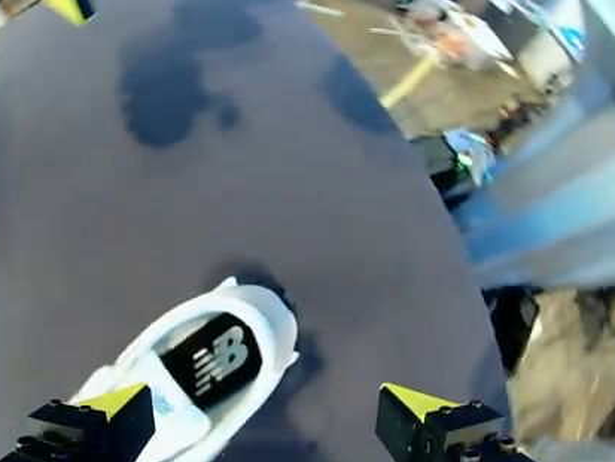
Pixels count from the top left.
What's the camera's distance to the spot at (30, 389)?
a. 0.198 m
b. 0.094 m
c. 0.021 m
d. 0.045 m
a
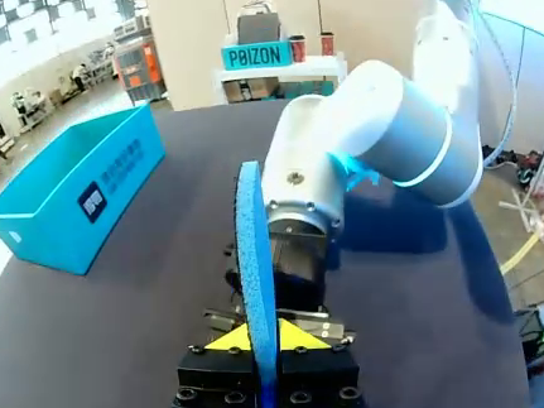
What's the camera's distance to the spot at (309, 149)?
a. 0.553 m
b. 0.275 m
b
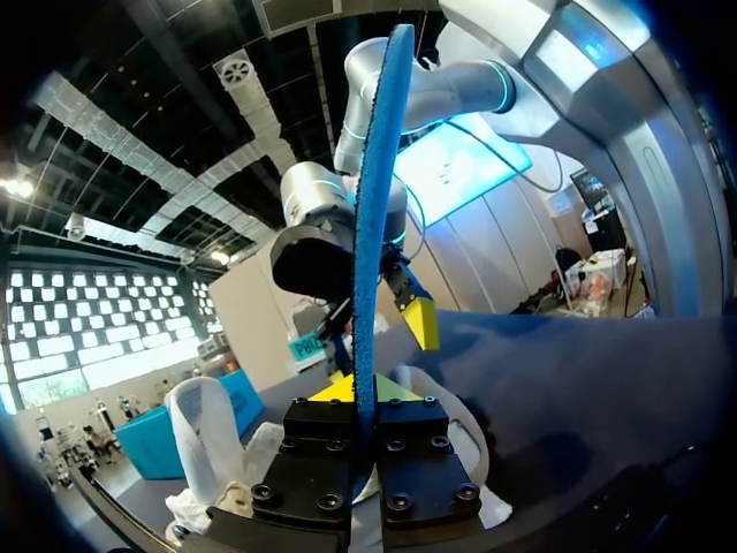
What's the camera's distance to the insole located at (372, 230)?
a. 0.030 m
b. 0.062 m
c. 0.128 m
b
